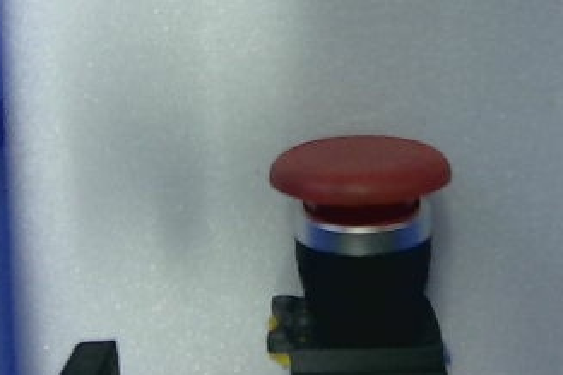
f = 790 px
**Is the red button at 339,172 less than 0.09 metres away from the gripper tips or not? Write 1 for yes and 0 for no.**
1

